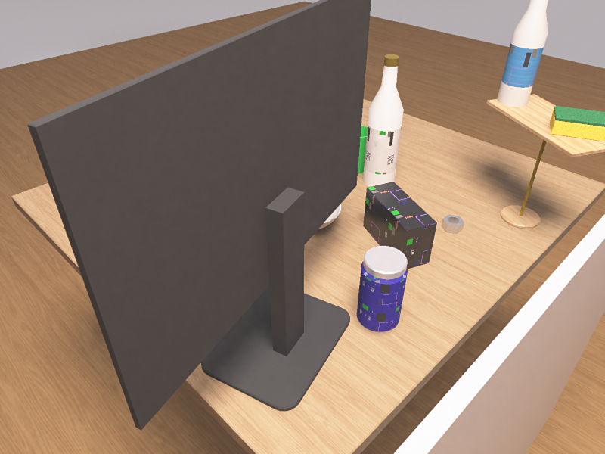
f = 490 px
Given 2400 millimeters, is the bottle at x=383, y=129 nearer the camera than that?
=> yes
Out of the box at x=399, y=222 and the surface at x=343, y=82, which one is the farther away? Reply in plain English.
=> Of the box at x=399, y=222 and the surface at x=343, y=82, the one with the larger depth is the box at x=399, y=222.
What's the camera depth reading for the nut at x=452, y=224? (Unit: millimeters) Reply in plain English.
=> The camera is separated from the nut at x=452, y=224 by 1020 millimeters.
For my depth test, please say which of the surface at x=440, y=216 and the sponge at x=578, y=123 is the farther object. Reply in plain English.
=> Depth comparison of the surface at x=440, y=216 and the sponge at x=578, y=123: the farther is the surface at x=440, y=216.
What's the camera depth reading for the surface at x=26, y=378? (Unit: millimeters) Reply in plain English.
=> Looking through the camera, the surface at x=26, y=378 is about 1780 millimeters away.
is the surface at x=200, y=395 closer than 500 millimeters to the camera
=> no
